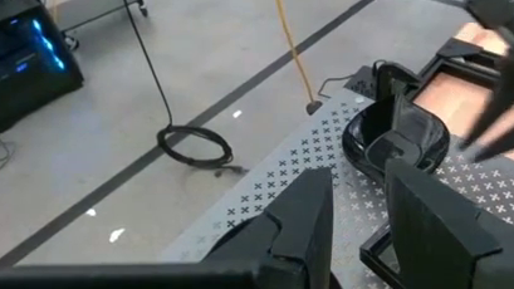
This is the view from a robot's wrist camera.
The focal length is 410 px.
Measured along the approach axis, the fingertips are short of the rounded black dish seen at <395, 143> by 9 inches.
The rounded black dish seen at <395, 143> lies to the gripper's right.
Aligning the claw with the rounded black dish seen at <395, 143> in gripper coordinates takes 2 inches to the right and 4 inches down.
